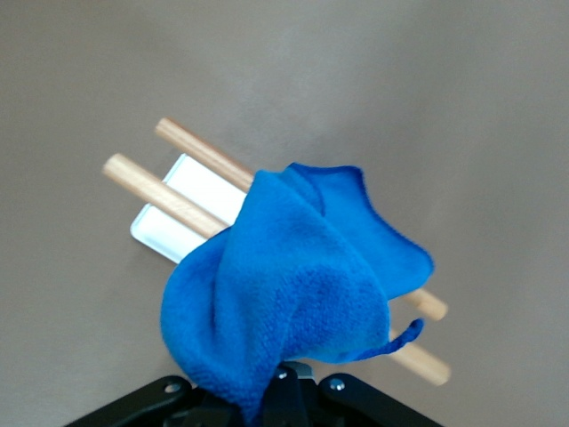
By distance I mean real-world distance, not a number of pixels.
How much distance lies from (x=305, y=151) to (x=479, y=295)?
0.795ft

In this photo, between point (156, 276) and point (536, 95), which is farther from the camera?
point (536, 95)

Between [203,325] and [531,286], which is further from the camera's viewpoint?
[531,286]

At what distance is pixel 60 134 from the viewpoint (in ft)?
1.017

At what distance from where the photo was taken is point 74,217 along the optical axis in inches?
11.92

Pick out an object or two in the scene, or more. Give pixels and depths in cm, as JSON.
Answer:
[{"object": "towel", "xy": [293, 294], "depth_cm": 11.6}]

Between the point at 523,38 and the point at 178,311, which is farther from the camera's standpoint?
the point at 523,38

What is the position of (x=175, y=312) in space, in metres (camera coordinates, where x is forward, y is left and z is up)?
(0.118, 0.038, -0.033)

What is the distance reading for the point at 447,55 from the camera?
0.402 metres

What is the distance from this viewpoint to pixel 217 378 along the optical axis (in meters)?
0.103

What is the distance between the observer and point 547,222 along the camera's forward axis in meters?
0.397

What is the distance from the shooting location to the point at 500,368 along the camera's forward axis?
1.184 ft

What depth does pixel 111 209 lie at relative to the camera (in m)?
0.310

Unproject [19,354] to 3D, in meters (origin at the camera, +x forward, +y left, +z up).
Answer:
(0.281, 0.220, -0.113)

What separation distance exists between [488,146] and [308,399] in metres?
0.391

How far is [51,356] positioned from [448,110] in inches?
18.21

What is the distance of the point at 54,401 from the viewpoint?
0.922ft

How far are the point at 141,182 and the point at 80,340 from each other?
18.8 centimetres
